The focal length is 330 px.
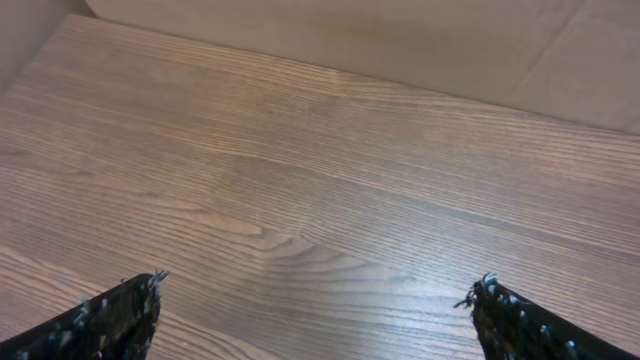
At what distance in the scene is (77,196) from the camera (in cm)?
42.8

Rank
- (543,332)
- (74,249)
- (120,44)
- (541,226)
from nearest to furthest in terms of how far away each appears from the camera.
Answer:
1. (543,332)
2. (541,226)
3. (74,249)
4. (120,44)

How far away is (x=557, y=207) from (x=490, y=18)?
0.757ft

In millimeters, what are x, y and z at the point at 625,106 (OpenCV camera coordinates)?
(359, -87, 380)

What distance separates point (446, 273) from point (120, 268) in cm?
38.2

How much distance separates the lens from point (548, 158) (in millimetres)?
406

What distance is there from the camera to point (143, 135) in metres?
0.458

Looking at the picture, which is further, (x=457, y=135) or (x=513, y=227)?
(x=457, y=135)

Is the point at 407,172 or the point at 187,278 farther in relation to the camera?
the point at 407,172

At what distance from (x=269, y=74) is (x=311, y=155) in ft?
0.498

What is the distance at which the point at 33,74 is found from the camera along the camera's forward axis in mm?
516

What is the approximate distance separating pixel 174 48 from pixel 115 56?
0.097m

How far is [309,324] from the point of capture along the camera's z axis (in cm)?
35.1

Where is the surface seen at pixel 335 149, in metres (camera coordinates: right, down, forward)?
(0.019, -0.041, 0.430)

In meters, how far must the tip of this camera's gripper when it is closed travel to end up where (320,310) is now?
0.282

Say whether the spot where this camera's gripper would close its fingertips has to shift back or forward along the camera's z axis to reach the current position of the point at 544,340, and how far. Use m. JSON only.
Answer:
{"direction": "back", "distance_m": 0.028}

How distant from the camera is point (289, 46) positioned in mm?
472

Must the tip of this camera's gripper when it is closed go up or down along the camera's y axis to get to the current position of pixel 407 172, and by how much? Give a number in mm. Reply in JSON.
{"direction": "up", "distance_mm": 44}

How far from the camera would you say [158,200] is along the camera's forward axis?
1.369 ft

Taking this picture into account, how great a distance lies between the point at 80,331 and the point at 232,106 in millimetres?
431

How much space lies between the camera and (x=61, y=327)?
0.205 ft

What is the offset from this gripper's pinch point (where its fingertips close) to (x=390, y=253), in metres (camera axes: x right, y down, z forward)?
(0.081, 0.050, 0.279)

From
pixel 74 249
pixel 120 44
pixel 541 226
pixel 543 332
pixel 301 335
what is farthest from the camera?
pixel 120 44

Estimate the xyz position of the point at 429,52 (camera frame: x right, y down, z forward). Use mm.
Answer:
(135, -159, 403)

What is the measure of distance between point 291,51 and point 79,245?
1.254 feet

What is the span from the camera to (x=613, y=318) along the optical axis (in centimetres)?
33.4

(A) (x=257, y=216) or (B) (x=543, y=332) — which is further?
(A) (x=257, y=216)
